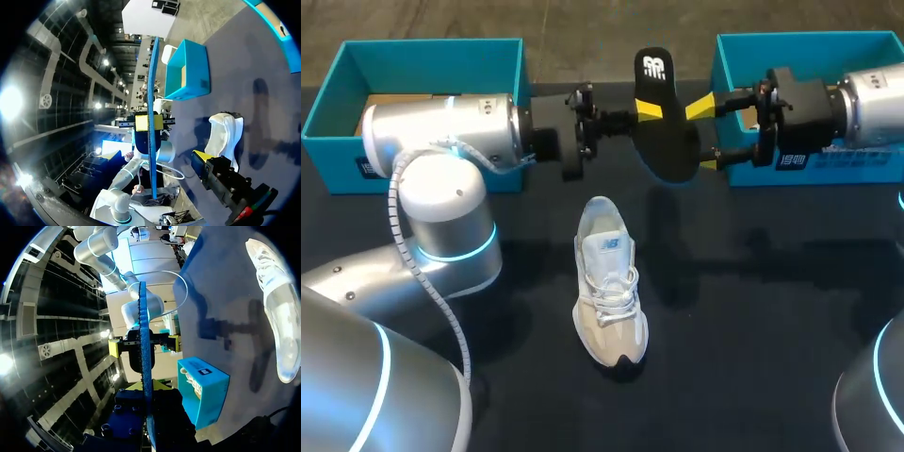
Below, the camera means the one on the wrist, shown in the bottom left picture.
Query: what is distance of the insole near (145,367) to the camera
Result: 0.077 m.
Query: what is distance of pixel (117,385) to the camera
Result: 7.057 m.
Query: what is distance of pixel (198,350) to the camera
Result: 0.584 m.
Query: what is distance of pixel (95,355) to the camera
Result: 5.340 m.
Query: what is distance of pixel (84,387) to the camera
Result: 3.948 m.
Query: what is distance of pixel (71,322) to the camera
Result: 3.710 m.
